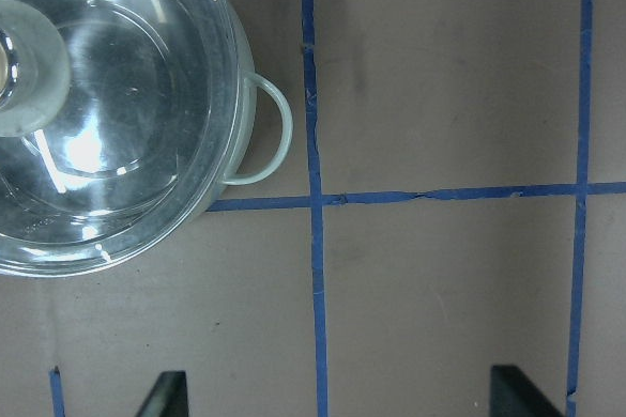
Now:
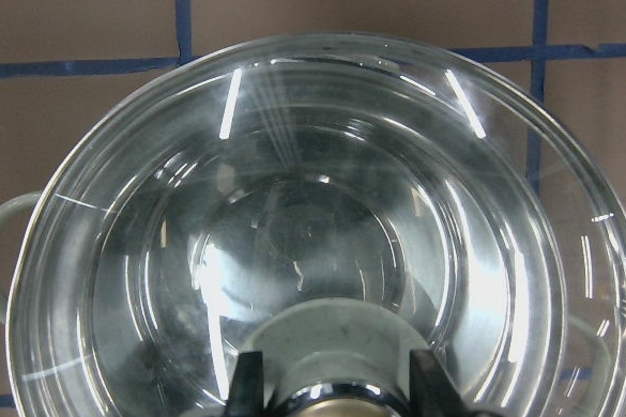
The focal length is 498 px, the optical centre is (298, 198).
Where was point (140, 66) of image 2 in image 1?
out of view
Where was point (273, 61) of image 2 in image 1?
out of view
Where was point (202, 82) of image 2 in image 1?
out of view
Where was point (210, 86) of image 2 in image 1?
out of view
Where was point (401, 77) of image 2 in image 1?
out of view
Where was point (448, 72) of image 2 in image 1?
out of view
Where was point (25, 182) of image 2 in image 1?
out of view
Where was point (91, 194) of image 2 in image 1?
out of view
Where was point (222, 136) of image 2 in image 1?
out of view
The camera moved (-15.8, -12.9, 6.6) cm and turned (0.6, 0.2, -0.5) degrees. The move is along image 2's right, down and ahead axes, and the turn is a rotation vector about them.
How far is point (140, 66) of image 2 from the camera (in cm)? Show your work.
In image 1: out of view, so can't triangulate
Estimated depth: about 33.5 cm
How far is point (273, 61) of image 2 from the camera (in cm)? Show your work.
In image 1: out of view, so can't triangulate
Estimated depth: about 20.2 cm
